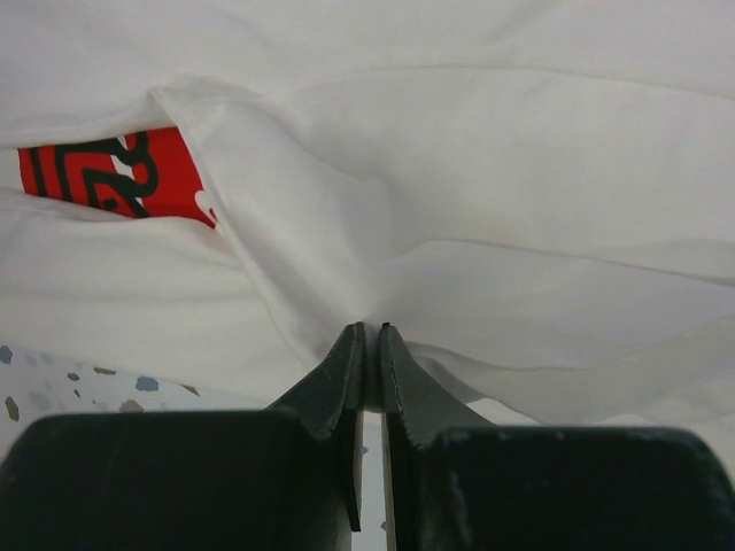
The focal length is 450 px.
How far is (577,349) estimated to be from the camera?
7.02 inches

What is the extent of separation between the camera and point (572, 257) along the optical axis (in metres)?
0.174

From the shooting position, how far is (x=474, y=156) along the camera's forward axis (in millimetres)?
176

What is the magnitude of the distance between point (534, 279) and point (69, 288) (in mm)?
257

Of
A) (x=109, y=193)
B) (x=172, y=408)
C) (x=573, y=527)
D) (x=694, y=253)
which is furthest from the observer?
(x=172, y=408)

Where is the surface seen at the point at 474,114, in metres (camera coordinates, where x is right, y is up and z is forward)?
(0.038, 0.065, 0.174)

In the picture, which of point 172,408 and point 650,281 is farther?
point 172,408

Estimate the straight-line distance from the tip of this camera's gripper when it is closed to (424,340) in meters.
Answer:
0.042

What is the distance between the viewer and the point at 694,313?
0.547 ft

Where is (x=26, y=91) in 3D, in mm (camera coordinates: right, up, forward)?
(-188, 103, 240)

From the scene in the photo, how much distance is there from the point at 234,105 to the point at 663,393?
0.213 meters

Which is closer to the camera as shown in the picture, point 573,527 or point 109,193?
point 573,527

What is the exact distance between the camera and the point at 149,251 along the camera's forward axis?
235 millimetres

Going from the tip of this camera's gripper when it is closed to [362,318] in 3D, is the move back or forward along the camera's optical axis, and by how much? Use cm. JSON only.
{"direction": "forward", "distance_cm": 2.9}

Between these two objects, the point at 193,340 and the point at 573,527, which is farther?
the point at 193,340

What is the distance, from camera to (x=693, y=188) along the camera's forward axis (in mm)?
159

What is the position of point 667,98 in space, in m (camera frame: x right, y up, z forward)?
(0.103, 0.065, 0.157)

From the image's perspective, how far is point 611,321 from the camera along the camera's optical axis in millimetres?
173

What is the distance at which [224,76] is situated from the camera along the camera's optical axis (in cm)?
20.1

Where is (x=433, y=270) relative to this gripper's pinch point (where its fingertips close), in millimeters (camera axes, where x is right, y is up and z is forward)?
(24, 23, 28)

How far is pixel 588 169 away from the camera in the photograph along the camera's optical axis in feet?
0.551

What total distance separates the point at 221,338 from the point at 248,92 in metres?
0.122

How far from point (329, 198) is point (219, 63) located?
0.085 meters

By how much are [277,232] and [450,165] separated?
7.4 centimetres

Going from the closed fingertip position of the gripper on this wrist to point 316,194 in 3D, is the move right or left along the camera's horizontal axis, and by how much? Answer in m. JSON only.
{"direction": "left", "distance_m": 0.023}

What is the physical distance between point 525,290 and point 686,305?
0.191ft

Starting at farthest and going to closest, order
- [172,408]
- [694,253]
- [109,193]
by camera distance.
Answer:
[172,408] → [109,193] → [694,253]
